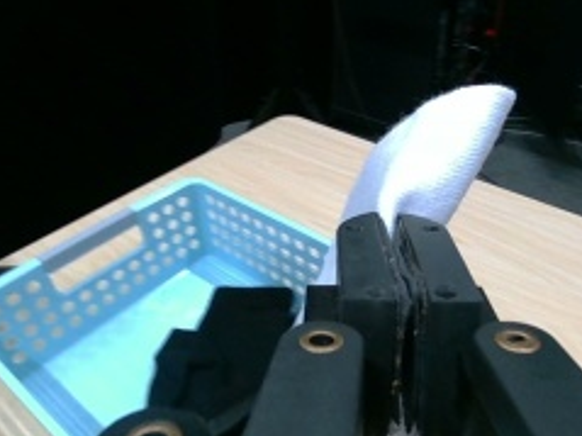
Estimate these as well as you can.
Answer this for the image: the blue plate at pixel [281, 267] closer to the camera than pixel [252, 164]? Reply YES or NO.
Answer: I can't spot any blue plate.
Can the camera see the basket right now? Reply YES or NO.
Answer: YES
Estimate depth: pixel [563, 127]. I need it in inches.
Answer: about 70.7 inches
Give a pixel on a white sock, and its distance along the optical axis in inches.
Answer: [434, 157], 5.0 inches
